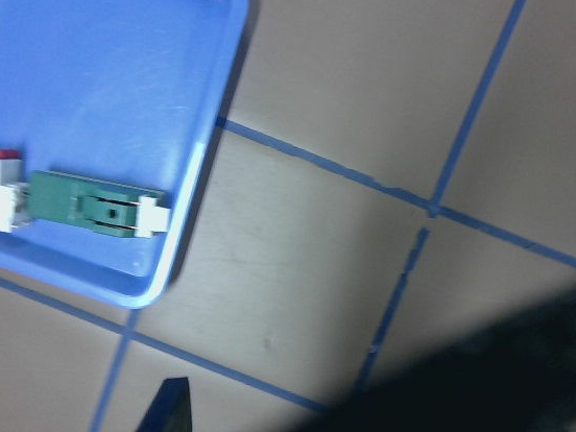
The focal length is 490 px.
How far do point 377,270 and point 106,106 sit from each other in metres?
0.283

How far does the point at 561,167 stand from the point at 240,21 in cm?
30.6

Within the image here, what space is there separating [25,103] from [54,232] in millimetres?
116

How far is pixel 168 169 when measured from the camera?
0.444 meters

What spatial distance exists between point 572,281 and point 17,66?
53.8 cm

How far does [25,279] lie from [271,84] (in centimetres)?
29.3

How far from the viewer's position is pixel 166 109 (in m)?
0.433

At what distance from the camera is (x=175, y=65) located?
0.425m

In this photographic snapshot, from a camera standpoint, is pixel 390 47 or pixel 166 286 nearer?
pixel 390 47

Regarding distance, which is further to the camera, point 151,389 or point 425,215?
point 151,389

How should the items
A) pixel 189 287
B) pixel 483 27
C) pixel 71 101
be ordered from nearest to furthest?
pixel 483 27, pixel 71 101, pixel 189 287

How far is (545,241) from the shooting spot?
44.4 centimetres

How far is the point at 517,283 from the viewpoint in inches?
17.88

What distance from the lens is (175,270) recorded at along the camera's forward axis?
464 millimetres

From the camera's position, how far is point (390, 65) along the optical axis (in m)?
0.413

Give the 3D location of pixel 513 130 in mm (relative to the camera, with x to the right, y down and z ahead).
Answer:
(196, -74, 417)

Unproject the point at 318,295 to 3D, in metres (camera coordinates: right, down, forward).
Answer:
(0.029, 0.075, 0.462)

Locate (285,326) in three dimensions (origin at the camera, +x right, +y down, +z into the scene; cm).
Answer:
(-0.2, 10.6, 47.1)

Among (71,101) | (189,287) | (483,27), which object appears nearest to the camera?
(483,27)

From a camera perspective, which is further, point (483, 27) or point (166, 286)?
point (166, 286)

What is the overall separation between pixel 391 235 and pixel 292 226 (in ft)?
0.300

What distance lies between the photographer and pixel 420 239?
0.445 metres

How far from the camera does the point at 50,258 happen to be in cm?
44.9
